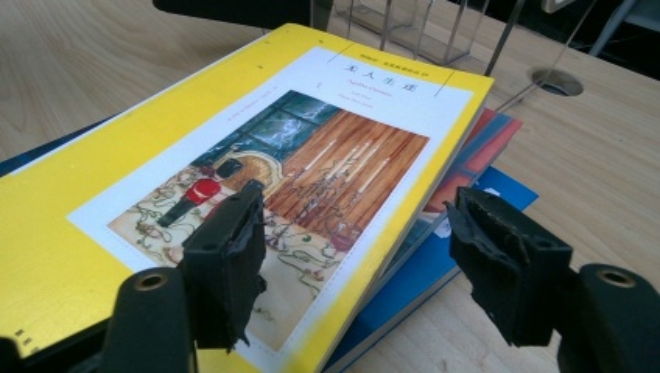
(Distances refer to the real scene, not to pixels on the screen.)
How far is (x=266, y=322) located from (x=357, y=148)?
0.083 metres

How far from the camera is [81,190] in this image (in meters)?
0.136

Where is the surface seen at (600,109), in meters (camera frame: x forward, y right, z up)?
(0.296, 0.238, 0.068)

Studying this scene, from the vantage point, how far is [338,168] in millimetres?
143

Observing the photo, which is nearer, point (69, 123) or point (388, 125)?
point (388, 125)

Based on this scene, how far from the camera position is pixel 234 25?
36.7 centimetres

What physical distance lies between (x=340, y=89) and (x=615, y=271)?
0.145m

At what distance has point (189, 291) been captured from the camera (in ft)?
0.211

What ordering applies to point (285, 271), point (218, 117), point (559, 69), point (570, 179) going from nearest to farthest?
point (285, 271), point (218, 117), point (570, 179), point (559, 69)

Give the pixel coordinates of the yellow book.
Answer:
(234, 156)

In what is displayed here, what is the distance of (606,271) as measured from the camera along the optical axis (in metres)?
0.063

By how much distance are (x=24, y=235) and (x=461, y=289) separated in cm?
19.3

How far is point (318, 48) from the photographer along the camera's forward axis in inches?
8.29

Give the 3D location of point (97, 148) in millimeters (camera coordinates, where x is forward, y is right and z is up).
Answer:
(152, -105, 17)

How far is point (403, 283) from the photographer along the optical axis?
14.3cm

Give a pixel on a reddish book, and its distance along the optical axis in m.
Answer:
(475,153), 0.174 m

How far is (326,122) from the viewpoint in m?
0.164

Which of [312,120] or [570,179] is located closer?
[312,120]

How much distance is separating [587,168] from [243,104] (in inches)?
9.64
